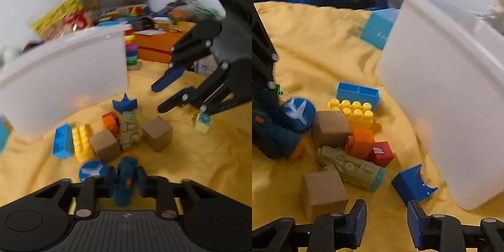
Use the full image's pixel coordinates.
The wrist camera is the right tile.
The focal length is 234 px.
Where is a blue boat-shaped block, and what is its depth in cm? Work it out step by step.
Pixel: (412, 184)
Opposite edges: (403, 170), (423, 200)
Span in the image = sqrt((423 - 403)**2 + (200 - 170)**2) = 36 px
Actual span ~ 3.6 cm
Distance from the camera = focal length * actual span / span in the image = 234 * 3.6 / 36 = 23.4 cm
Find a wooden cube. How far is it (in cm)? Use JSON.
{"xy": [323, 194], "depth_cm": 16.4}
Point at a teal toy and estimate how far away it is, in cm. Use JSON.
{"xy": [278, 141], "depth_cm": 18.3}
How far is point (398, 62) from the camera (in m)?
0.290
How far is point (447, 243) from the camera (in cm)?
7.6
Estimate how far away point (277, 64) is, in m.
0.264
